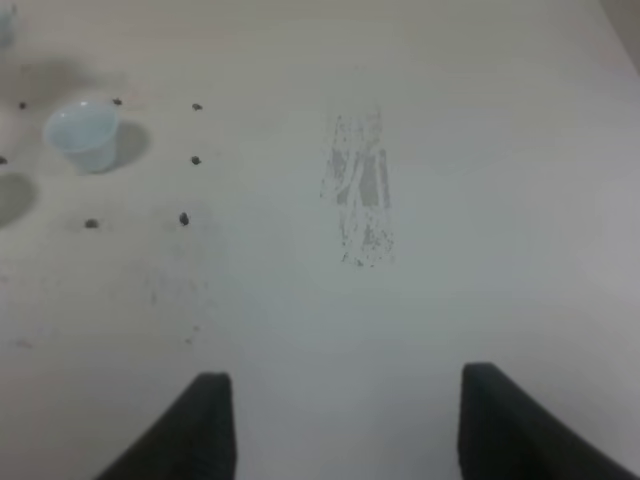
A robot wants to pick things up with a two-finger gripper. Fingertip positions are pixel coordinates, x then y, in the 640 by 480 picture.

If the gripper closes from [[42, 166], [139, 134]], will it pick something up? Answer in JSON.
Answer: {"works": true}

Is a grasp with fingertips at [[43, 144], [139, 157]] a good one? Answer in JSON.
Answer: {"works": true}

